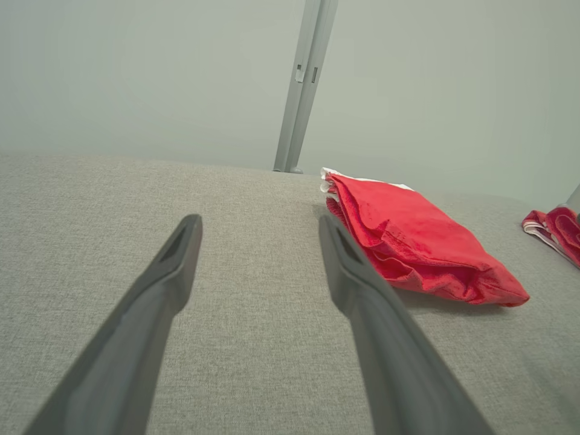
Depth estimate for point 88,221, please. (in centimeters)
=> 27.0 centimeters
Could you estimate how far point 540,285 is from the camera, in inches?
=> 14.0 inches
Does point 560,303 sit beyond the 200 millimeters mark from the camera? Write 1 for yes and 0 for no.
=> 1
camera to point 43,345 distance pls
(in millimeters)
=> 172 millimeters
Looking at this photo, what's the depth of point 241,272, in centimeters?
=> 26.2 centimeters
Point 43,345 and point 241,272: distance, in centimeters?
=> 15.1 centimeters
